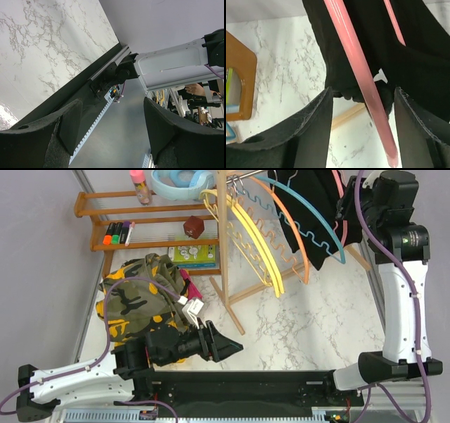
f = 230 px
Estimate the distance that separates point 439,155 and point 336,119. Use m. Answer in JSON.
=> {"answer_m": 0.532}
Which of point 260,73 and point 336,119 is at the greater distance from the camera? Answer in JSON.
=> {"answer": "point 260,73"}
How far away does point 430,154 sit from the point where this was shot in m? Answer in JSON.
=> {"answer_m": 0.066}
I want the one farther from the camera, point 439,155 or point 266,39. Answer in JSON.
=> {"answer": "point 266,39"}
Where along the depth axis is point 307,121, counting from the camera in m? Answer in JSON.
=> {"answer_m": 0.097}
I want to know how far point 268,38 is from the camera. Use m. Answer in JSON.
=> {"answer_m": 0.724}
